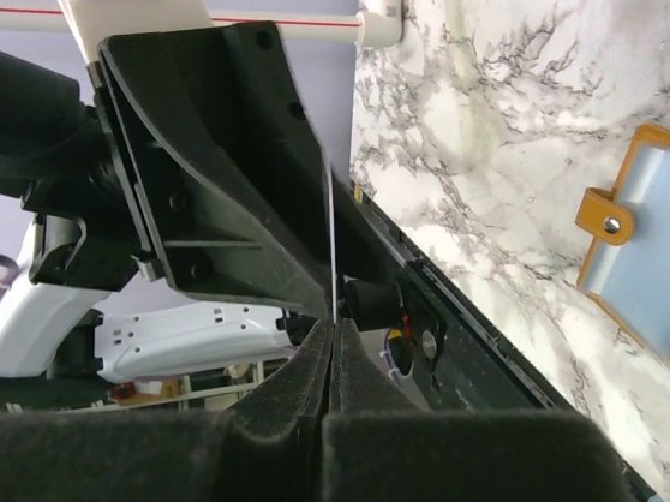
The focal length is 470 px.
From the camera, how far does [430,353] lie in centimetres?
49.5

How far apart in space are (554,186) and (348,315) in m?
0.278

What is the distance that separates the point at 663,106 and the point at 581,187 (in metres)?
0.066

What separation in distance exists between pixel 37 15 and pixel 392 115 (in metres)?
0.353

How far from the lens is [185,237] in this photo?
0.187 m

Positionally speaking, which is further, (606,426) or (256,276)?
(606,426)

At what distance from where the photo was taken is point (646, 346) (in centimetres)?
23.6

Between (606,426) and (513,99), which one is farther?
(513,99)

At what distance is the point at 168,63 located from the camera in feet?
0.558

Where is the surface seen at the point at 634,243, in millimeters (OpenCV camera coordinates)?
(157, -4, 238)

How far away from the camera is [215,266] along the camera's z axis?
19.7 cm

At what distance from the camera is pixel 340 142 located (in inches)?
29.81

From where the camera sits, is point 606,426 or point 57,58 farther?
point 57,58

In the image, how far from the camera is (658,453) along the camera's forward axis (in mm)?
244

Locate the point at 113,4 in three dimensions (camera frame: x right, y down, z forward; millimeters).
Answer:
(-80, -89, 174)

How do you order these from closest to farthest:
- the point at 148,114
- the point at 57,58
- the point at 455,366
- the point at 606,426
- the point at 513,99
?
the point at 148,114 < the point at 606,426 < the point at 513,99 < the point at 455,366 < the point at 57,58

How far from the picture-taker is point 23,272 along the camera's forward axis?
337mm

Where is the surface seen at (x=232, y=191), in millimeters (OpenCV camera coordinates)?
(-35, -20, 164)

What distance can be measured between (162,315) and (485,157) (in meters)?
0.354

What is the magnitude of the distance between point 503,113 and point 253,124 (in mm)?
231

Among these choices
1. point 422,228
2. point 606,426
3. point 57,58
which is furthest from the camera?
point 57,58

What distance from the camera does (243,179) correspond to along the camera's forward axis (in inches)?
6.58

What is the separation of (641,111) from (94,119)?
0.933ft
